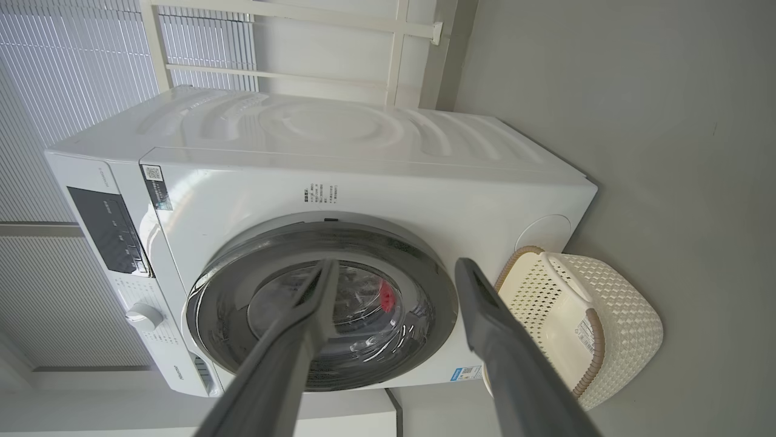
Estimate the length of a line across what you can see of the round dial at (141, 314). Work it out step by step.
Actual size ≈ 5.5 cm
Endpoints: (133, 306), (155, 328)
Apparent size = √((155 - 133)² + (328 - 306)²) = 31 px
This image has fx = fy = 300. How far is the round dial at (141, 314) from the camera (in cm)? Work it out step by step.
Distance = focal length × actual size / apparent size = 300 × 5.5 / 31 = 53.2 cm
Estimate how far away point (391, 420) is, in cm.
192.5
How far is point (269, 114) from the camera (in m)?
0.608
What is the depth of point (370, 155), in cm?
48.2
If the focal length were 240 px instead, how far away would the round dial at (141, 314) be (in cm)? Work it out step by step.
Distance = focal length × actual size / apparent size = 240 × 5.5 / 31 = 42.6 cm
